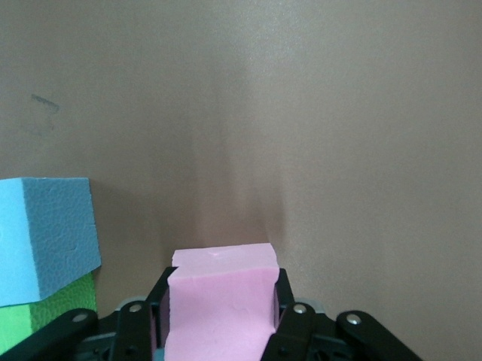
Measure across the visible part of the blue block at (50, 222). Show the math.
Real size ≈ 6.0 cm
Opposite edges: (50, 178), (50, 295)
Apparent size = 295 - 178 = 117 px
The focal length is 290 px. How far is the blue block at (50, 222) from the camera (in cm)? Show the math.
Depth = focal length · real size / apparent size = 290 · 6.0 / 117 = 14.9 cm
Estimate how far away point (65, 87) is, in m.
0.19
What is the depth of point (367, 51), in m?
0.19
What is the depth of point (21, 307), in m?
0.14
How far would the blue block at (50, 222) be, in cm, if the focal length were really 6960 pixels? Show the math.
Depth = focal length · real size / apparent size = 6960 · 6.0 / 117 = 356.9 cm
